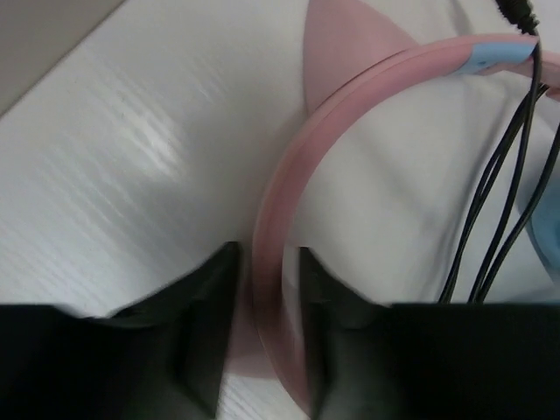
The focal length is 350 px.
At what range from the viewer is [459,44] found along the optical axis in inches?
5.05

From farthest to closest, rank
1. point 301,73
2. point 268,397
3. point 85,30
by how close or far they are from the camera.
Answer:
point 268,397
point 301,73
point 85,30

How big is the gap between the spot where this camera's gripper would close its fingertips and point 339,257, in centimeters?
3.6

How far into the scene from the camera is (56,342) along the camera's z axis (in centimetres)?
4.4

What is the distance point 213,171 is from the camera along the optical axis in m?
0.143

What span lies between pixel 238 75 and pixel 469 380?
0.434ft

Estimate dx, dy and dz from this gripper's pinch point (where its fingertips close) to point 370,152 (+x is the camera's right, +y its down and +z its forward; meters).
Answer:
(0.047, -0.044, 0.005)

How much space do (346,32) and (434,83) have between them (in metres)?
0.047

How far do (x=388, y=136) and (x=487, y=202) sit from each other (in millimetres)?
64

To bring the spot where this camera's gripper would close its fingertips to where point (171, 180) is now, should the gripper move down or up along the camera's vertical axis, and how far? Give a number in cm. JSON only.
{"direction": "up", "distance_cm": 3.0}

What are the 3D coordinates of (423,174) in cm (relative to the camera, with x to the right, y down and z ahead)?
(6.8, -1.8, 16.1)

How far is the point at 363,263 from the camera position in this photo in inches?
6.46

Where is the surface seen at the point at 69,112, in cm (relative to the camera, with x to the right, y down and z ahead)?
(-8.0, -3.8, 12.9)

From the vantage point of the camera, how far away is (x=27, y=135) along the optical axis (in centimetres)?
12.7

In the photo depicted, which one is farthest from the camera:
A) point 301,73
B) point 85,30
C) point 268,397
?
point 268,397

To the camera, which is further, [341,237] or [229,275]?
[341,237]

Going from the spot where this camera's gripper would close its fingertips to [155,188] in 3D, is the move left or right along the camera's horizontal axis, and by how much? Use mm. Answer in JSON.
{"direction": "left", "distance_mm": 45}

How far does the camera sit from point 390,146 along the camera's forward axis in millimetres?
156

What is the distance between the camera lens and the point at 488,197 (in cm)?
17.0

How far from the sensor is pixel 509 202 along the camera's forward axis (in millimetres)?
167

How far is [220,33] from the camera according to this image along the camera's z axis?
133mm

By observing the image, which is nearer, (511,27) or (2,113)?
(2,113)

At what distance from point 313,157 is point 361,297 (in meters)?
0.059

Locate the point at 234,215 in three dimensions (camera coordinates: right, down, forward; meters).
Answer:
(-0.020, 0.001, 0.148)

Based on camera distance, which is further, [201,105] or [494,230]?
[494,230]

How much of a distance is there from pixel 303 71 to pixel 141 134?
70 mm

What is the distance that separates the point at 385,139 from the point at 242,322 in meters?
0.103
